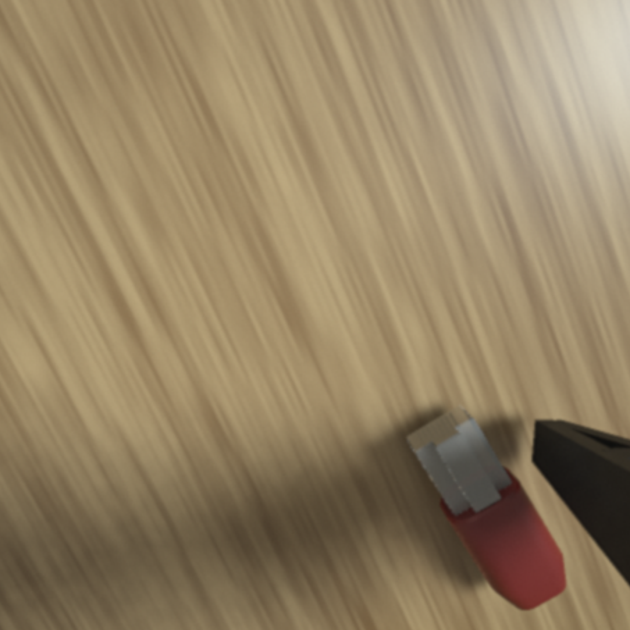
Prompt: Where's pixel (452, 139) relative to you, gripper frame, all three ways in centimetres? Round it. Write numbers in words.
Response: four centimetres to the right / five centimetres up / one centimetre forward

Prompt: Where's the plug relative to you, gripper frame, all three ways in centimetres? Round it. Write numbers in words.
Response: five centimetres to the right / one centimetre down / one centimetre back

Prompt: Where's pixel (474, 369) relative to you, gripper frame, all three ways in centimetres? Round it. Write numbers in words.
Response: five centimetres to the right / one centimetre up / one centimetre forward

